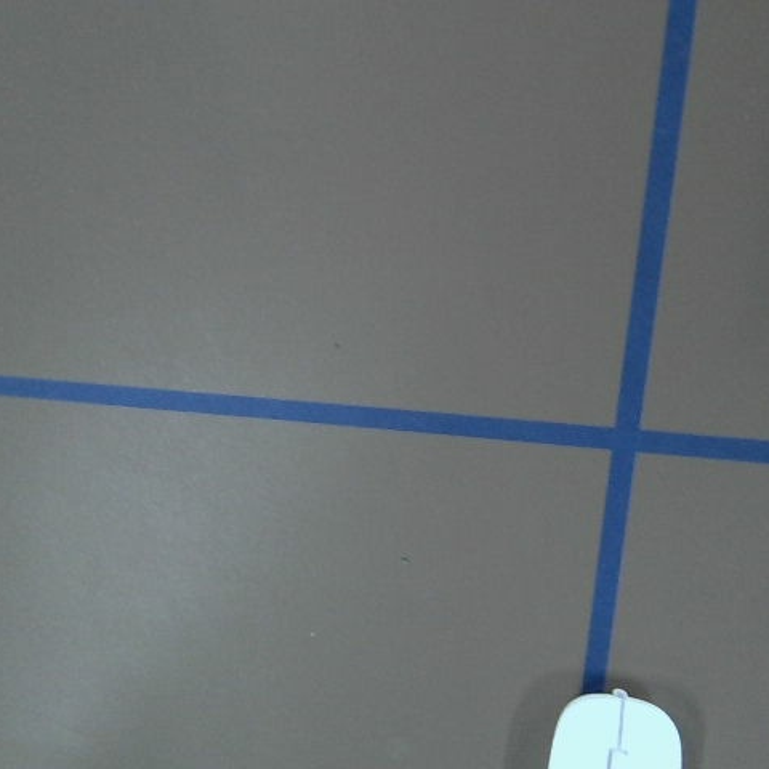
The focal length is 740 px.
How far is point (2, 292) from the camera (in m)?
0.348
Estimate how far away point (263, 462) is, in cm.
34.5
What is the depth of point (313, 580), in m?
0.356
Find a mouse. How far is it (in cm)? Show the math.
Position in the image: (616, 729)
Endpoints: (556, 728), (676, 728)
Span in the image = 676 - 556 = 120 px
Real span ≈ 5.2 cm
Depth = focal length * real span / span in the image = 740 * 5.2 / 120 = 32.1 cm
